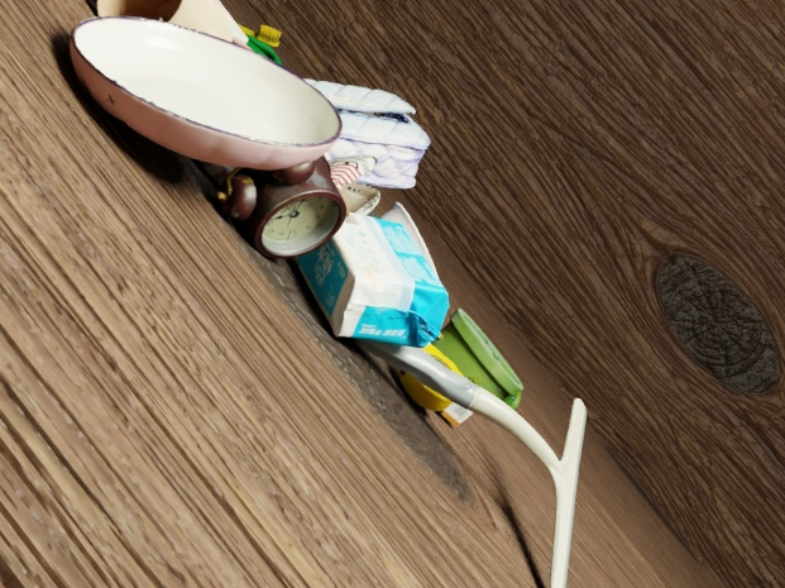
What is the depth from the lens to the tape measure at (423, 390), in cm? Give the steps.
Opposite edges: (401, 372), (441, 412)
Physical span parallel to the image plane ~ 4.9 cm
Apparent span = sqrt((441 - 401)**2 + (412 - 372)**2) = 57 px
Focal length ~ 1160 px
Depth = focal length * physical span / apparent span = 1160 * 4.9 / 57 = 99.7 cm
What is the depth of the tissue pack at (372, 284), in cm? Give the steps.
Opposite edges: (349, 214), (416, 347)
Physical span parallel to the image plane ~ 11.9 cm
Apparent span = sqrt((416 - 349)**2 + (347 - 214)**2) = 149 px
Depth = focal length * physical span / apparent span = 1160 * 11.9 / 149 = 92.6 cm
